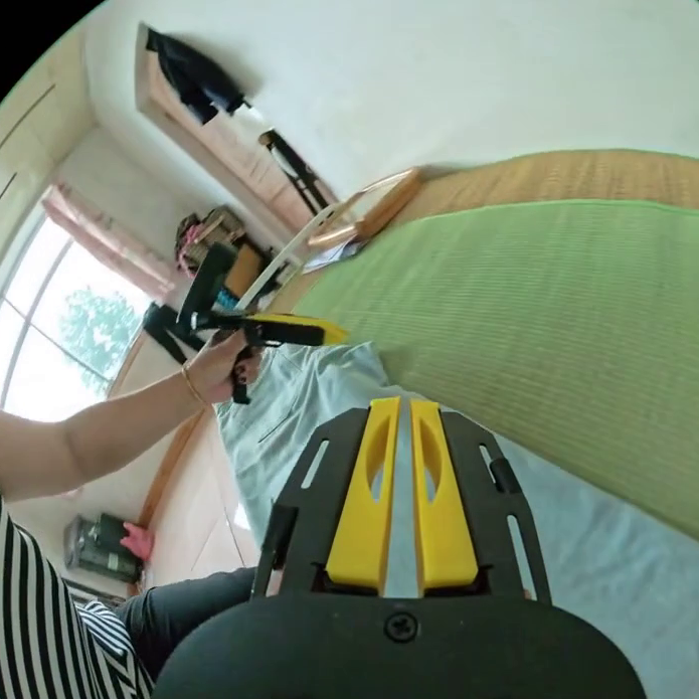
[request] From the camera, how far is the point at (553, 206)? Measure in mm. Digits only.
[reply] 475
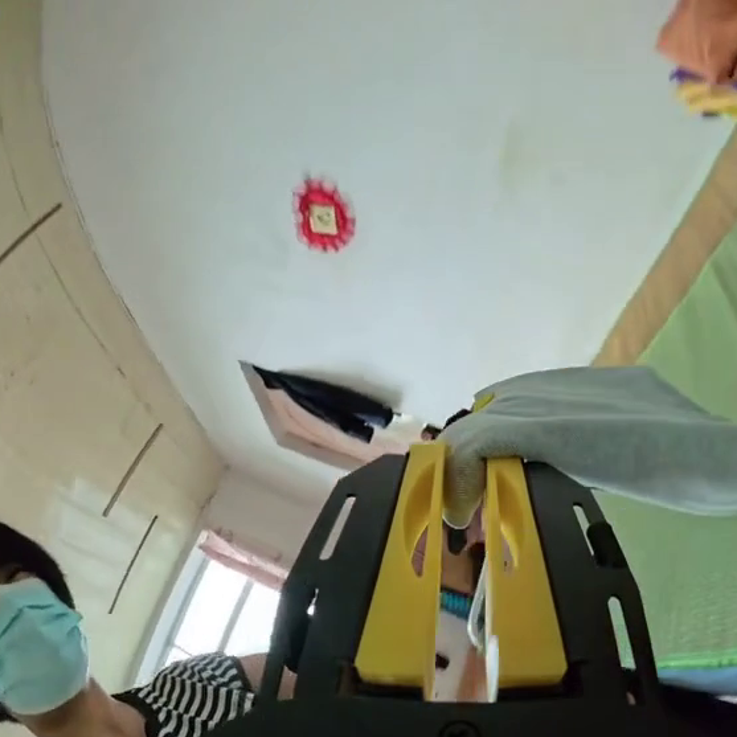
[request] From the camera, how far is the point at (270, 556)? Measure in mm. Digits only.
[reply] 4111
